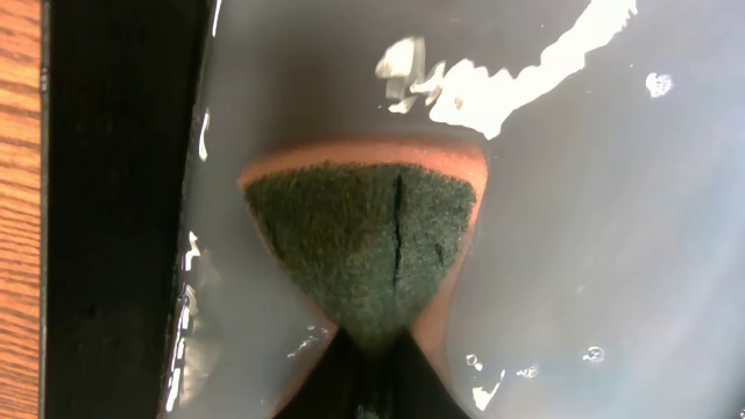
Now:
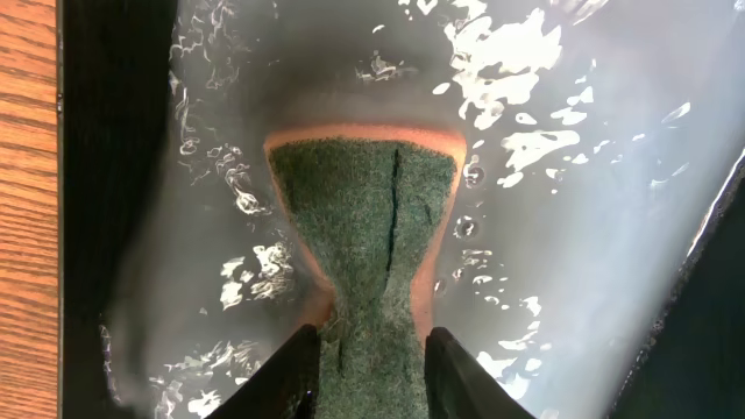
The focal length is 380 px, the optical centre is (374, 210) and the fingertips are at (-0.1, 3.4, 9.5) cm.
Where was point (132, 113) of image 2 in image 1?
[141, 102]
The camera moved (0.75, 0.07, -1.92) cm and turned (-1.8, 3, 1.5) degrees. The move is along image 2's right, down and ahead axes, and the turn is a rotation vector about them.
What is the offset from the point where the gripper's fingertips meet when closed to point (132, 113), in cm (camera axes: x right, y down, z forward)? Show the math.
In image 1: (141, 102)
Lens distortion: small
With the camera's turn undone = (141, 102) rotated by (1.8, -3, -1.5) degrees = (107, 92)
Shift in x = 107 - 132 = -25 px
Pixels from centre = 107 - 374 = -267 px
Depth = (focal length * move right - pixels from centre * move ahead) / shift = (380 * 0.75 - (-267) * (-1.92)) / (-25) = (285 - 512.64) / (-25) = -227.64 / (-25) = 9.1 cm
Right of the camera = (x - centre x) * depth / focal length = (132 - 374) * 9.1 / 380 = -5.8 cm
Down from the camera = (y - centre y) * depth / focal length = (113 - 210) * 9.1 / 380 = -2.3 cm
From the fingertips = (right, down, depth) - fingertips = (-5.8, -2.3, 9.1) - (-0.1, 3.4, 9.5) = (-5.7, -5.7, -0.4) cm
Would closing now pinch that exact spot? no
